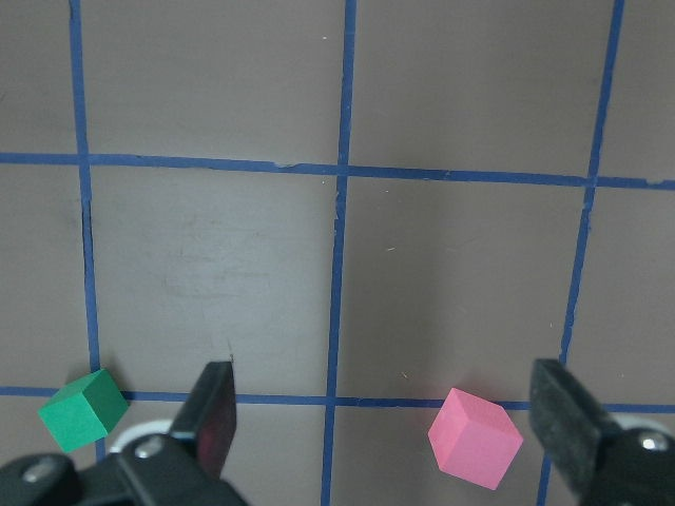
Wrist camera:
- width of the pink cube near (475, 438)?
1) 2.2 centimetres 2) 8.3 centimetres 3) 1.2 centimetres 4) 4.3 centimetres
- 2
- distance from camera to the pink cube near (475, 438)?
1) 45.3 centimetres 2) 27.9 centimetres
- 1
